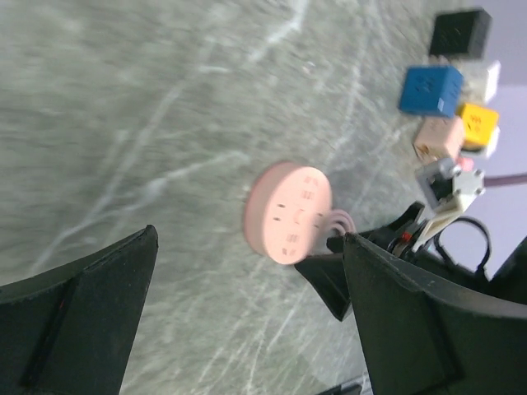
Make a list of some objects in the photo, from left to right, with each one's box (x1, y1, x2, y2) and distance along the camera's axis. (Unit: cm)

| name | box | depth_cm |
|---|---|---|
| blue cube | [399, 66, 464, 118] | 42.2 |
| pink cube | [413, 116, 465, 164] | 49.5 |
| black cube | [429, 8, 492, 59] | 44.3 |
| white block | [452, 60, 501, 105] | 53.2 |
| yellow cube | [457, 103, 499, 150] | 54.0 |
| white block | [460, 127, 501, 159] | 66.2 |

